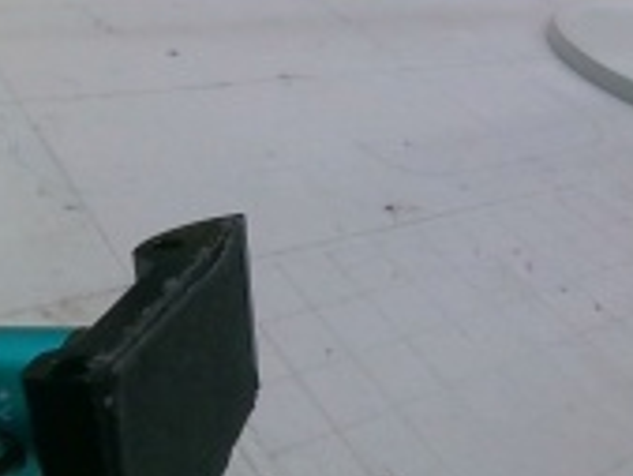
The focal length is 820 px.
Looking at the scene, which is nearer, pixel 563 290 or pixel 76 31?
pixel 563 290

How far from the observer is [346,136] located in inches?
14.52

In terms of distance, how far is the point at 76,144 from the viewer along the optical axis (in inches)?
13.05

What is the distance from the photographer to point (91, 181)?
1.022 ft

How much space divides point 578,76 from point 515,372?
28.3cm

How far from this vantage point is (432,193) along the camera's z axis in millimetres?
337

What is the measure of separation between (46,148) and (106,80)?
6.3 cm

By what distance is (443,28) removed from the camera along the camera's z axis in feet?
1.67

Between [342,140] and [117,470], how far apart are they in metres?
0.30

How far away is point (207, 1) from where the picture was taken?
47.9 centimetres

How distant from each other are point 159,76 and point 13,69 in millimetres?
60

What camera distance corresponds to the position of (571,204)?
1.133 feet

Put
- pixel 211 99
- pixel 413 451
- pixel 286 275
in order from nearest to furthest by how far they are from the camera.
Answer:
1. pixel 413 451
2. pixel 286 275
3. pixel 211 99

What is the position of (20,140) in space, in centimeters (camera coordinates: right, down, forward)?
(-10.9, -3.7, 32.8)

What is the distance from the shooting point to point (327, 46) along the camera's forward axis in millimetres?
451

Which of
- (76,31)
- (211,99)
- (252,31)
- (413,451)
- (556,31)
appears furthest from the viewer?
(556,31)

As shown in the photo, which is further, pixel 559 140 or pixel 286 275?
pixel 559 140

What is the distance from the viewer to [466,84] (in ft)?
1.44

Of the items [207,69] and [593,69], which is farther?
[593,69]

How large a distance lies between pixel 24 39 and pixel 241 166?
0.458ft

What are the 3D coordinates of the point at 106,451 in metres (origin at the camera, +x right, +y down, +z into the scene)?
(-0.017, 0.017, 0.070)

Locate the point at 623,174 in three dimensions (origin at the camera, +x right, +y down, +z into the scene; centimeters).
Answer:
(14.9, -3.1, 37.6)
